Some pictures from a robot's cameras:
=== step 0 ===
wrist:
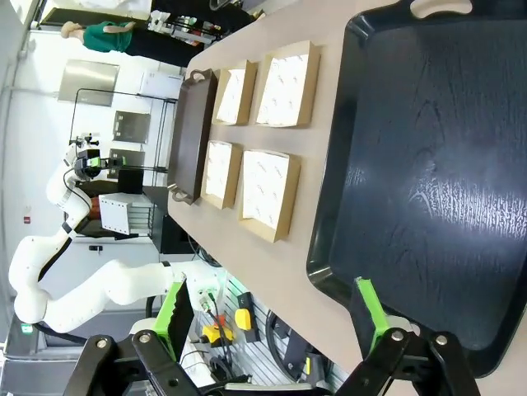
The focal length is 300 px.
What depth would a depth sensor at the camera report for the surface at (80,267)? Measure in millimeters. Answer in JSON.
{"value_mm": 3687}

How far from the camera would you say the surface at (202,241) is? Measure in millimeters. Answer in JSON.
{"value_mm": 793}

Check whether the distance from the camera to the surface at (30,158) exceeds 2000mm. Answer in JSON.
{"value": true}

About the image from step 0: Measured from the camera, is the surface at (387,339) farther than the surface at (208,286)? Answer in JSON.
{"value": false}

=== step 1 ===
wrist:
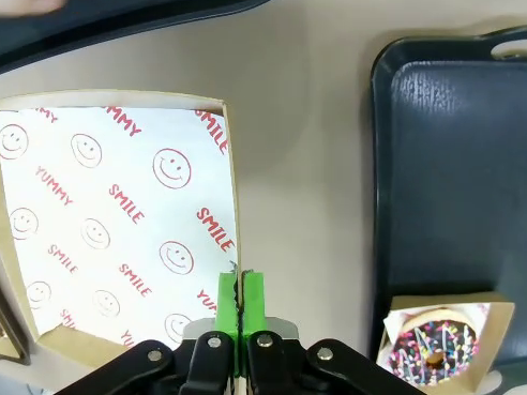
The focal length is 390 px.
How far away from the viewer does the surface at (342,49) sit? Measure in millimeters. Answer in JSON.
{"value_mm": 263}

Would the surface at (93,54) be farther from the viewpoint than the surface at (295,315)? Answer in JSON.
{"value": false}

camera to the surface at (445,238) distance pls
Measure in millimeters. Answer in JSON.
{"value_mm": 323}

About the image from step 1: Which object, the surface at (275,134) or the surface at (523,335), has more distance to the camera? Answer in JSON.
{"value": "surface at (523,335)"}

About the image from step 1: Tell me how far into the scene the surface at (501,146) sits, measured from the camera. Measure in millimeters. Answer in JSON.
{"value_mm": 281}

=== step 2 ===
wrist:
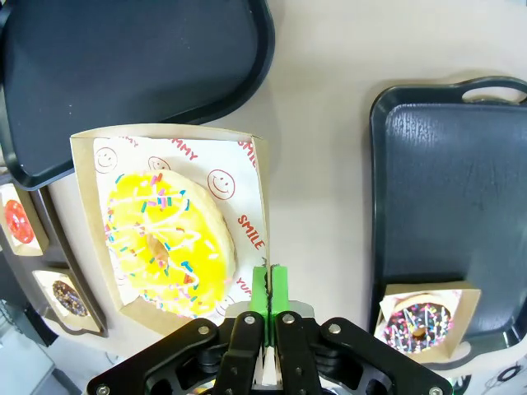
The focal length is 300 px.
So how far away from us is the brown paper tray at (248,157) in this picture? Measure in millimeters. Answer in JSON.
{"value_mm": 138}

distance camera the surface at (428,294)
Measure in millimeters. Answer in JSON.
{"value_mm": 305}

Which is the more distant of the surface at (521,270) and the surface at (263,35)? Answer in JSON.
{"value": "surface at (521,270)"}

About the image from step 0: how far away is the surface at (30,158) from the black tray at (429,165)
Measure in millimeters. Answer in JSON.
{"value_mm": 4141}

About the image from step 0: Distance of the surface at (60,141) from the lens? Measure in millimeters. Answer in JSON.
{"value_mm": 3104}

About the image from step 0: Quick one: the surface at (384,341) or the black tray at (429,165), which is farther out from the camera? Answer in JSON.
{"value": "black tray at (429,165)"}

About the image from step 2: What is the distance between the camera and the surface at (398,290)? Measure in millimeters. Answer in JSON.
{"value_mm": 316}

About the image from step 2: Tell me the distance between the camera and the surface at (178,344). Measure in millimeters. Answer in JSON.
{"value_mm": 87}

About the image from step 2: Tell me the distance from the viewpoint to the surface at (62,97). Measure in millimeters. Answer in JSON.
{"value_mm": 315}

